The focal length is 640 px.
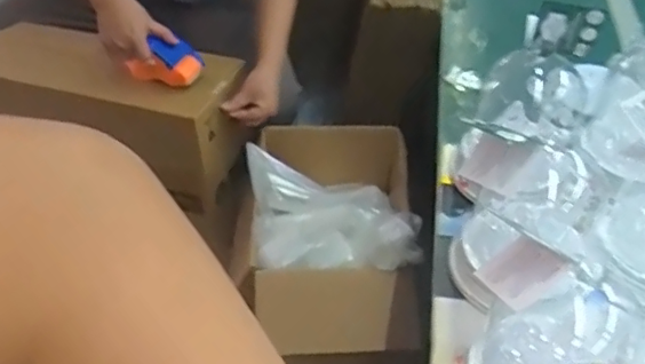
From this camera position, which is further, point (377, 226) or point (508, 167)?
point (377, 226)

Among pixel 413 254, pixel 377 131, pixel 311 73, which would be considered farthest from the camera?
pixel 311 73

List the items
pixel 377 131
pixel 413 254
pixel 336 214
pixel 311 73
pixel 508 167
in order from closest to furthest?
1. pixel 508 167
2. pixel 413 254
3. pixel 336 214
4. pixel 377 131
5. pixel 311 73

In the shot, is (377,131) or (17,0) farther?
(17,0)

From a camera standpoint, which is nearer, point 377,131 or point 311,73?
point 377,131

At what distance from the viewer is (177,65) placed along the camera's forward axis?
1.190m

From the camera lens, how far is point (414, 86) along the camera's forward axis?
61.82 inches

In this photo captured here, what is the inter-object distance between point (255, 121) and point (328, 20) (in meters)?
0.696

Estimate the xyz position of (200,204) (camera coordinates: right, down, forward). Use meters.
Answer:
(-0.245, 0.045, 1.282)

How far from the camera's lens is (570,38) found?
73.1 cm

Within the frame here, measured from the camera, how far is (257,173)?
111.6 cm

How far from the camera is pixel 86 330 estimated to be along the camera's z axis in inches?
6.09

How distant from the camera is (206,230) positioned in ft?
4.331

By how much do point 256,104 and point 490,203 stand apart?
1.945ft

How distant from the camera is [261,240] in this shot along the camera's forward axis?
3.579ft

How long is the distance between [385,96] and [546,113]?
2.625ft

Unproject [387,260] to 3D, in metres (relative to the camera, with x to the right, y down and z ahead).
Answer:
(0.106, 0.129, 1.047)

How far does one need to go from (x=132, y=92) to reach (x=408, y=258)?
24.58 inches

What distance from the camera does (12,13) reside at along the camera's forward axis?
1.491 meters

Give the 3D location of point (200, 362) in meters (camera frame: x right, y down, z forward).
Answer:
(-0.032, 0.048, 0.169)

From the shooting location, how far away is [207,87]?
48.21 inches

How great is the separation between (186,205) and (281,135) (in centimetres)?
24.6

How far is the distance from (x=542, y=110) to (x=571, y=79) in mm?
48
